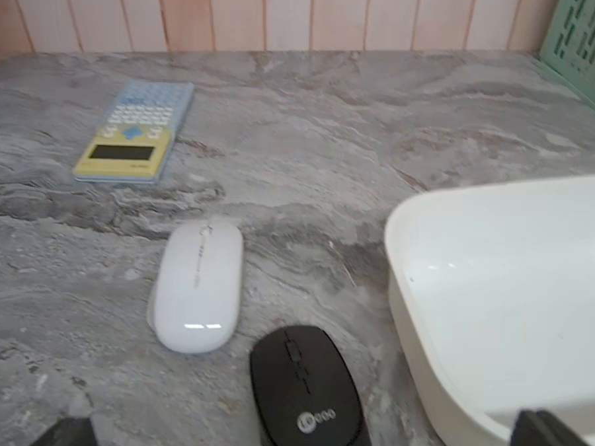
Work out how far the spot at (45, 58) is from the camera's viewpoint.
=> About 585 mm
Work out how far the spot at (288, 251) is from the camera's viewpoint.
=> About 361 mm
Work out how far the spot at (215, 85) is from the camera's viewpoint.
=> About 536 mm
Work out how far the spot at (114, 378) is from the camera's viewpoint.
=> About 293 mm
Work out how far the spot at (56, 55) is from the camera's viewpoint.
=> About 589 mm
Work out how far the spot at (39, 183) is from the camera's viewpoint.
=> About 416 mm
